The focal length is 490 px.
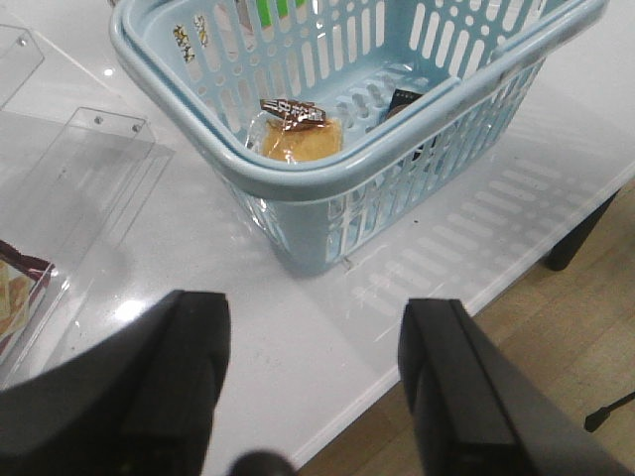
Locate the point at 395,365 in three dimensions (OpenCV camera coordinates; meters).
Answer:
(0.060, 0.117, 0.381)

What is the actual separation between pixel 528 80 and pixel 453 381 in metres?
0.367

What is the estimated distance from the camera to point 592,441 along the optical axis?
7.0cm

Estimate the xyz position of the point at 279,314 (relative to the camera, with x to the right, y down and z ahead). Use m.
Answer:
(-0.033, 0.083, 0.407)

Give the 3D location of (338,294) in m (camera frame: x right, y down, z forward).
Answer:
(0.017, 0.067, 0.414)

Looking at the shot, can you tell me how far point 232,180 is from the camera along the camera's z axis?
0.267 metres

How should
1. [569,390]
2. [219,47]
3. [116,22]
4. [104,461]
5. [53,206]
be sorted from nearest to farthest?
1. [104,461]
2. [116,22]
3. [219,47]
4. [53,206]
5. [569,390]

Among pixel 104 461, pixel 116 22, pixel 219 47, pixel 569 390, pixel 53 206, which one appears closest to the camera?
pixel 104 461

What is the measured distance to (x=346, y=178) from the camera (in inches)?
10.00

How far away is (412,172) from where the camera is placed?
1.214ft

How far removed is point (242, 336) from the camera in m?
0.398

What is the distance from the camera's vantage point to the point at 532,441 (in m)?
0.070

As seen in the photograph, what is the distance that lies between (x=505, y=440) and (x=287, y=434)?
12.52 inches

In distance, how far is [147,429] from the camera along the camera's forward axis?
7.3 centimetres

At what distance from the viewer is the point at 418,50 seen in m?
0.522

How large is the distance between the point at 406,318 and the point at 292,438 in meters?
0.286

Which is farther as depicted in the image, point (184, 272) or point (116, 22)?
point (184, 272)

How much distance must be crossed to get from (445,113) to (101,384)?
242mm

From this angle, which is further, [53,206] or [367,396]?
[53,206]

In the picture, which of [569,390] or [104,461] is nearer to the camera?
[104,461]

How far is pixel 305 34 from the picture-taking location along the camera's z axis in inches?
18.14

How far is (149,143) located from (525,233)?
382mm

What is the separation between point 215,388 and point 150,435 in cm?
3.2
